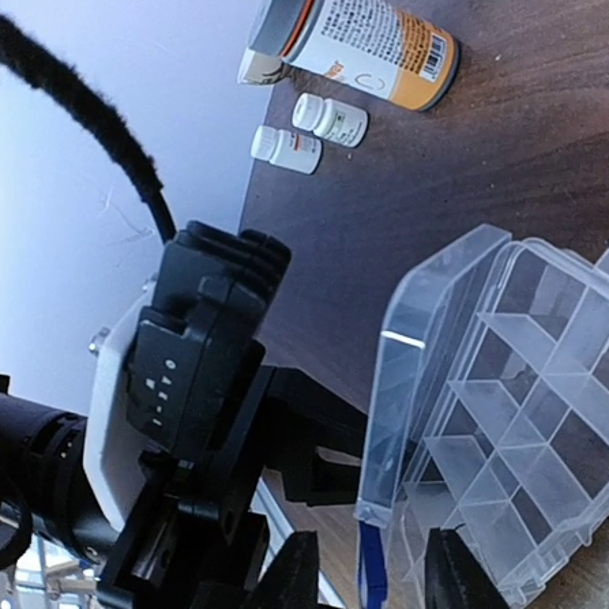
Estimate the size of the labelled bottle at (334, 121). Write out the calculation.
Physical size ~ 5.5 cm
Endpoints: (294, 108), (366, 132)
Size in the image = sqrt((366 - 294)**2 + (132 - 108)**2) = 76 px
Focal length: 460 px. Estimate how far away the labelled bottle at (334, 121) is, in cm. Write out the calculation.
Depth = focal length * physical size / size in the image = 460 * 5.5 / 76 = 33.3 cm
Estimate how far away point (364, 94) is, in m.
0.339
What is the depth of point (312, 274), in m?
0.366
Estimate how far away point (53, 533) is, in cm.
13.1
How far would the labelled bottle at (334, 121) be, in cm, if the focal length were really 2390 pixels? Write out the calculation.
Depth = focal length * physical size / size in the image = 2390 * 5.5 / 76 = 173.0 cm
